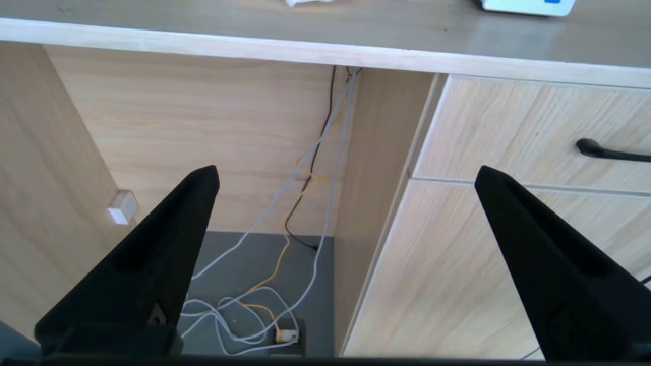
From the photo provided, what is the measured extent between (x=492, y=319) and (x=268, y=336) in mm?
669

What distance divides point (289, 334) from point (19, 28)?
0.985 metres

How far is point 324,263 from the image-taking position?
1.208m

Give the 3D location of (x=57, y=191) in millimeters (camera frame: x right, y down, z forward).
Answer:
(-686, -2, 855)

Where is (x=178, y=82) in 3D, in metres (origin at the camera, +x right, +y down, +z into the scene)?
(-0.371, -0.270, 0.836)

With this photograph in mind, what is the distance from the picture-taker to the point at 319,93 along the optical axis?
2.773 ft

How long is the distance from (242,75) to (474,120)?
644mm

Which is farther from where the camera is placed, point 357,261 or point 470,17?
point 357,261

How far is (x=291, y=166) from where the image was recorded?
1028 mm

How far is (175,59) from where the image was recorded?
2.618 feet

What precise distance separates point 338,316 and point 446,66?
827mm

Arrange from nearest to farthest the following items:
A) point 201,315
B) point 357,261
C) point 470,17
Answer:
1. point 470,17
2. point 357,261
3. point 201,315

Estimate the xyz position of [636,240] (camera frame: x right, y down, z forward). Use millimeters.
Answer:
(412, 64, 465)

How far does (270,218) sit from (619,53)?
3.426ft

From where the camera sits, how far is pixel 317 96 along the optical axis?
0.853 m

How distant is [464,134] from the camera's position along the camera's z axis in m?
0.331

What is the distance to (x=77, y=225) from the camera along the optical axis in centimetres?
93.9

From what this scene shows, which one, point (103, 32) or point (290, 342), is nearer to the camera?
point (103, 32)

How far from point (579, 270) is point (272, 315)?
1.098 metres

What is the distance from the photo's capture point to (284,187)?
1098 millimetres

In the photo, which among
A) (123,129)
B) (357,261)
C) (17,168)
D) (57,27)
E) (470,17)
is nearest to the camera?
(57,27)

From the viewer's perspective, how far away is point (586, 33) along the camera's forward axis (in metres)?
0.334

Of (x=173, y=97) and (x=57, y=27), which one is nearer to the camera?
(x=57, y=27)
